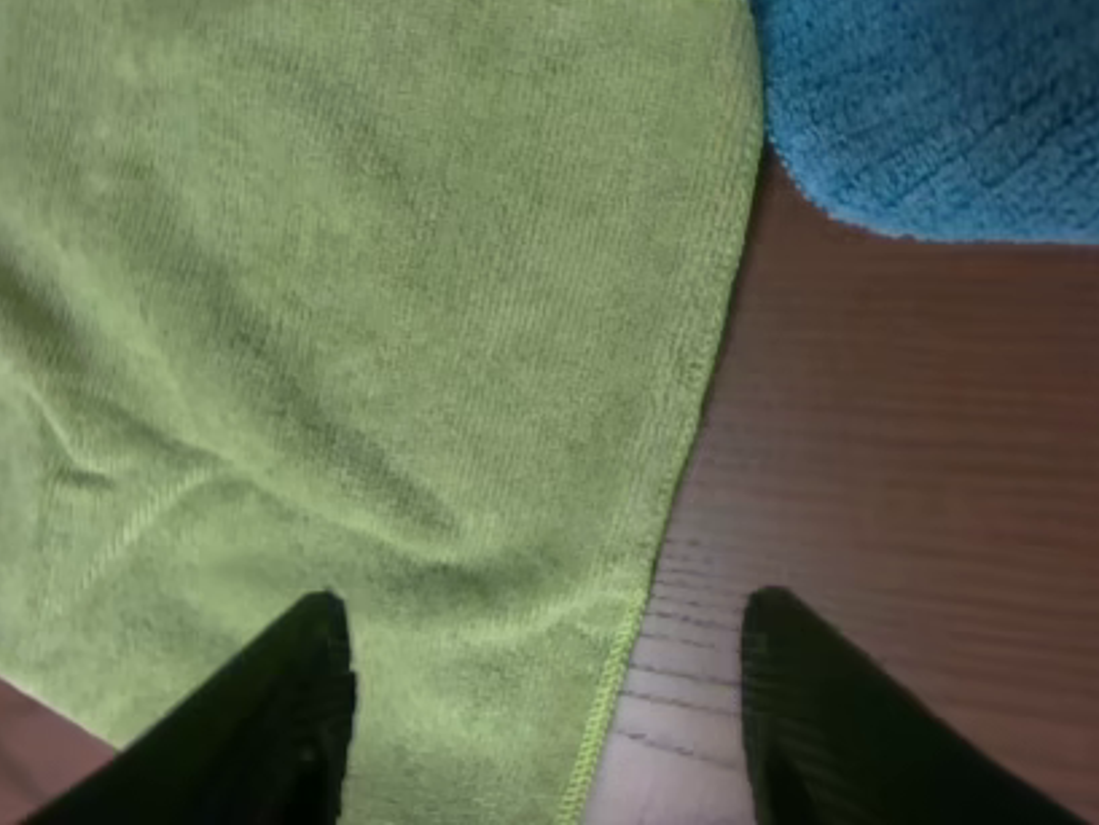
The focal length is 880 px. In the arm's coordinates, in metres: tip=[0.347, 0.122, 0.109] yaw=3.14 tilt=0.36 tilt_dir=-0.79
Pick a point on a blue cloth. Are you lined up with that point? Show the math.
Blue cloth: pixel (1084, 36)
Going straight down, the gripper lands at: (667, 399)
Offset right in the picture ≈ 0.071 m
Offset up in the picture ≈ 0.075 m
Picture right, in the arm's axes = (cos(yaw), sin(yaw)) = (cos(3.14), sin(3.14)) = (-1.000, 0.002)
Picture up, in the arm's axes = (-sin(yaw), cos(yaw)) = (-0.002, -1.000)
Move = offset right · picture right + offset up · picture up = 0.071 · (-1.000, 0.002) + 0.075 · (-0.002, -1.000) = (-0.071, -0.075) m
Target = tip + move = (0.347, 0.122) + (-0.071, -0.075) = (0.276, 0.047) m
Length of the move = √((-0.071)² + (-0.075)²) = 0.103 m
Lined up (within 0.02 m)? 0.103 ≥ 0.02, so no
